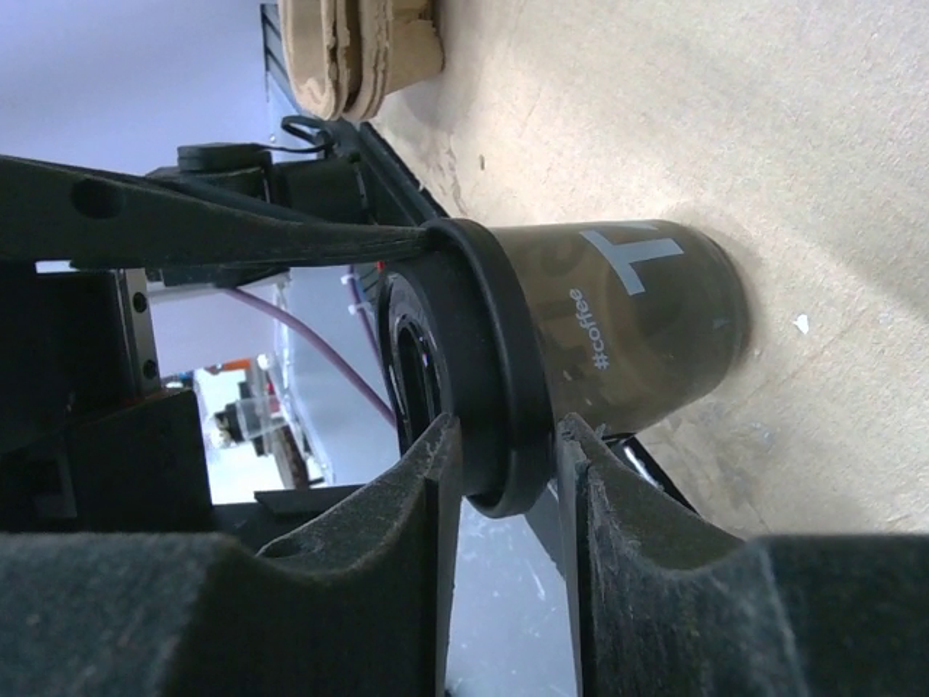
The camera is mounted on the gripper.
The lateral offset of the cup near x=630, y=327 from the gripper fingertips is 0.033 m right.
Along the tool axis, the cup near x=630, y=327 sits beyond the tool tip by 0.034 m.
